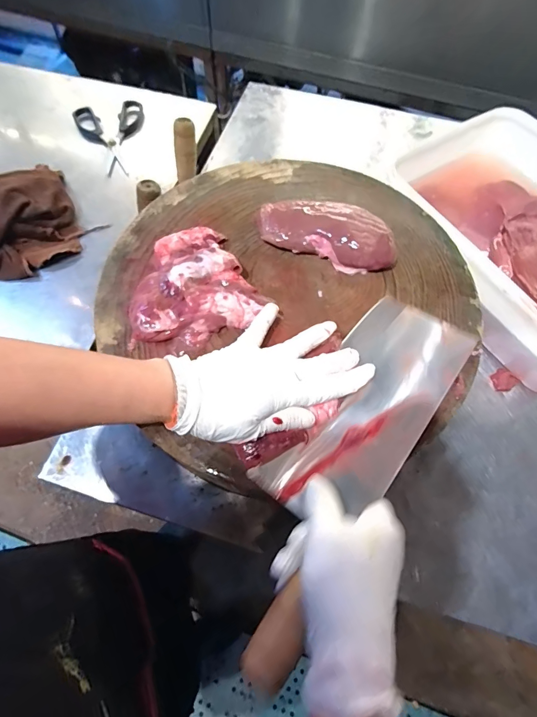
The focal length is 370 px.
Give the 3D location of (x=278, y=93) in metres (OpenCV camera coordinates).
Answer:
(0.019, -0.523, 0.730)

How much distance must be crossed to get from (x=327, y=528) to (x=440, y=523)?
221 mm

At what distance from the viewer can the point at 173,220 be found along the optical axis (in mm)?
442

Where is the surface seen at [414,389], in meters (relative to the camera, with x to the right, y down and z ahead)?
(0.134, 0.029, 0.339)

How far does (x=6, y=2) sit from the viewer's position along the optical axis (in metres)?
1.552

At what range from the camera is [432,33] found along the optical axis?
4.348 ft

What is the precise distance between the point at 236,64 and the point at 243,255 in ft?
3.510

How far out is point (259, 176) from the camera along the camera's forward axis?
0.472m

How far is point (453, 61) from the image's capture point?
140.2cm

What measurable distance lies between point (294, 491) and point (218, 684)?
94.6cm

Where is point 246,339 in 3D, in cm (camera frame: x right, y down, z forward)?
(-2.1, -1.8, 35.1)

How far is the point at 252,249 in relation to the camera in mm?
427

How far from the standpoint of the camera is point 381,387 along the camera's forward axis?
0.343m

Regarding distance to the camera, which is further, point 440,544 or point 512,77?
point 512,77

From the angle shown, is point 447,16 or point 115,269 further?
point 447,16

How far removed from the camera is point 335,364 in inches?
13.29

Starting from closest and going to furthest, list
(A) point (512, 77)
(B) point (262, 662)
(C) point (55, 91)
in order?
1. (B) point (262, 662)
2. (C) point (55, 91)
3. (A) point (512, 77)

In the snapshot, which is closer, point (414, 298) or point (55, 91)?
point (414, 298)

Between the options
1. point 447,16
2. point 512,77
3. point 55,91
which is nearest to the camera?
point 55,91

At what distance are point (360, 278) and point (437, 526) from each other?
0.940 feet

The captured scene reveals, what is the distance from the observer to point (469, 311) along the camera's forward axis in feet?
1.294

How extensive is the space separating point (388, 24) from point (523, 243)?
1289 millimetres

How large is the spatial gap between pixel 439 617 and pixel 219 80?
1.762 metres
